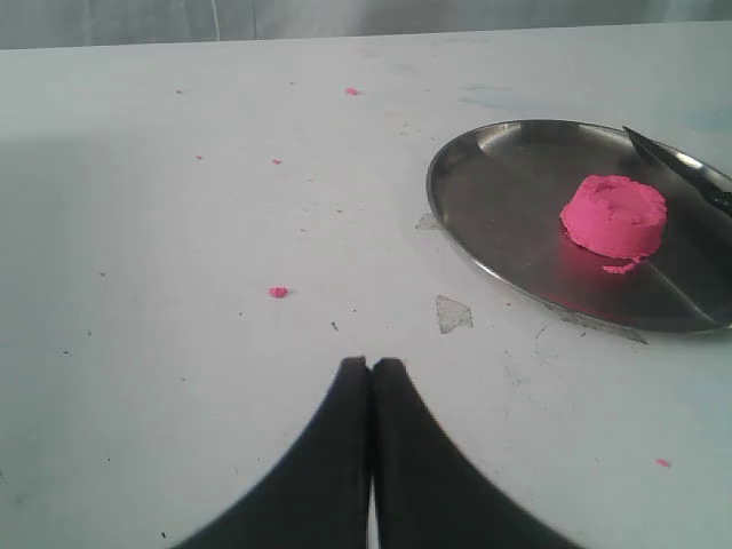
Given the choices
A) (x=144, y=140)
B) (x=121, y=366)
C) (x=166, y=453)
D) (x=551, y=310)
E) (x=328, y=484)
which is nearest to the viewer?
(x=328, y=484)

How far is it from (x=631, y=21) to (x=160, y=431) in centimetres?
90.8

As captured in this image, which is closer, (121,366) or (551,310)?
(121,366)

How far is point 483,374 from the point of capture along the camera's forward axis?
30.5cm

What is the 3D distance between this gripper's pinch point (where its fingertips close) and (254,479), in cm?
15.5

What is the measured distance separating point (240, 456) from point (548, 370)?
0.169 metres

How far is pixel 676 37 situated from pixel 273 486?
93.9cm

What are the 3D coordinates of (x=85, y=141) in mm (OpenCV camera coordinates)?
(-230, -89, 467)

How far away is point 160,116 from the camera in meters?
0.513

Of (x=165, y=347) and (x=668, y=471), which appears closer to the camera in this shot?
(x=668, y=471)

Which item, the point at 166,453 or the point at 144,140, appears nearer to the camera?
the point at 166,453

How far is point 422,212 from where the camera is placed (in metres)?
0.422

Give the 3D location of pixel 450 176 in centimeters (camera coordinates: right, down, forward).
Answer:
(6.8, -5.8, 45.2)

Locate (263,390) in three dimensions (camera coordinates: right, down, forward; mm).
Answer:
(-51, 71, 285)

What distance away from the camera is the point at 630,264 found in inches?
15.38

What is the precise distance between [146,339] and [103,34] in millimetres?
494

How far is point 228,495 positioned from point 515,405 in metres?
0.146

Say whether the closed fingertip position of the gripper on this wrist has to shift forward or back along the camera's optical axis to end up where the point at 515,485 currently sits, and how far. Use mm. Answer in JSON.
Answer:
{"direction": "forward", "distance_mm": 136}

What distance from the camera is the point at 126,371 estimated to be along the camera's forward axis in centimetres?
28.8

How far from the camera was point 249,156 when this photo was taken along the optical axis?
468 mm

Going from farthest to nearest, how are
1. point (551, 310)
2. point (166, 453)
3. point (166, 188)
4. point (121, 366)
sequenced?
point (166, 188), point (551, 310), point (121, 366), point (166, 453)

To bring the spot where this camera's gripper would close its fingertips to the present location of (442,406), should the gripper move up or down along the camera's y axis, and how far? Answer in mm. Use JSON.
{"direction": "down", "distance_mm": 48}

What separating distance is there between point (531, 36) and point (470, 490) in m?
0.804

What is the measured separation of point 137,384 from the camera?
0.282 metres

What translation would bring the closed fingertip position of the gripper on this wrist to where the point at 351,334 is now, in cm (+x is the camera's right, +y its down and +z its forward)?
(-0.9, 1.7, 20.0)

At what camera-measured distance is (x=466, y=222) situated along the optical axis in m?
0.412

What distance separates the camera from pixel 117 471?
0.247 m
